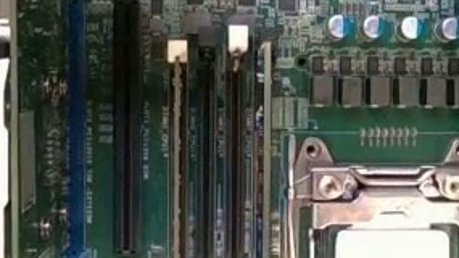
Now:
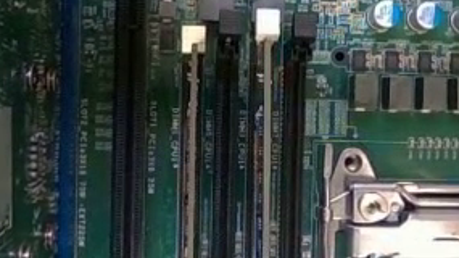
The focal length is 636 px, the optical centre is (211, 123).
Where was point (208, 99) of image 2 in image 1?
[192, 99]
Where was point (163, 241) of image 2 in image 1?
[156, 217]
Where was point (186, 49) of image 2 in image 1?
[171, 59]
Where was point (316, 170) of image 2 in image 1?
[283, 156]
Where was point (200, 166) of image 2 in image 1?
[185, 155]
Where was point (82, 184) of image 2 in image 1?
[89, 171]
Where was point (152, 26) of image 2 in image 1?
[144, 39]
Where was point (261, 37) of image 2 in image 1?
[233, 48]
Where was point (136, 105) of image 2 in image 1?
[132, 105]
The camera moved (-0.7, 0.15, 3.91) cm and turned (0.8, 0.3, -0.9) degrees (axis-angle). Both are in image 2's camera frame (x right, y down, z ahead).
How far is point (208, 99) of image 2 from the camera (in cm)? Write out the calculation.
In image 1: (192, 99)
Lens distortion: small
Corrected for the turn = (192, 99) rotated by (-0.8, -0.3, 0.9) degrees = (189, 108)
Shift in x = 189 - 208 = -19 px
Pixels from centre = 189 - 211 = -22 px
Depth = (focal length × move right - pixels from centre × move ahead) / shift = (636 × (-0.7) - (-22) × 3.91) / (-19) = (-445.2 - (-86.02)) / (-19) = -359.18 / (-19) = 18.9 cm
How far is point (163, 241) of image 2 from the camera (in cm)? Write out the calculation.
In image 1: (156, 217)
Lens distortion: small
Corrected for the turn = (156, 217) rotated by (-0.8, -0.3, 0.9) degrees = (151, 225)
Shift in y = 225 - 241 = -16 px
Pixels from centre = 225 - 123 = 102 px
Depth = (focal length × move down - pixels from centre × move ahead) / shift = (636 × 0.15 - 102 × 3.91) / (-16) = (95.4 - 398.82) / (-16) = -303.42 / (-16) = 19.0 cm
